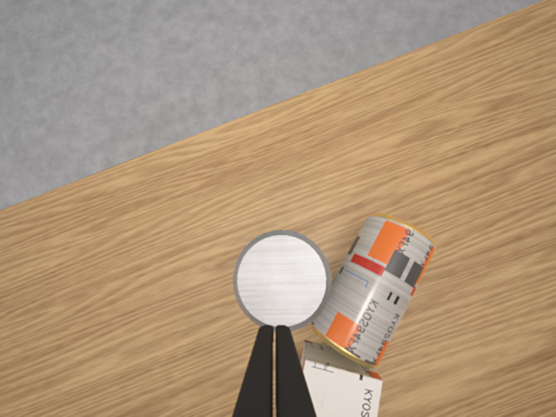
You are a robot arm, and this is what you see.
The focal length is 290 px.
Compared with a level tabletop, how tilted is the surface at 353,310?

21°

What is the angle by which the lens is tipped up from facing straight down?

12°

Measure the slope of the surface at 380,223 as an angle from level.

46°

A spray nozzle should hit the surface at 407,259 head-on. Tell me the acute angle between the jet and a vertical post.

13°

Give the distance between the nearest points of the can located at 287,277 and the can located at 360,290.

6 millimetres

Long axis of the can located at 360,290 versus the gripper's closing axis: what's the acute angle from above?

60°

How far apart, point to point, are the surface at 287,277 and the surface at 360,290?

83 millimetres

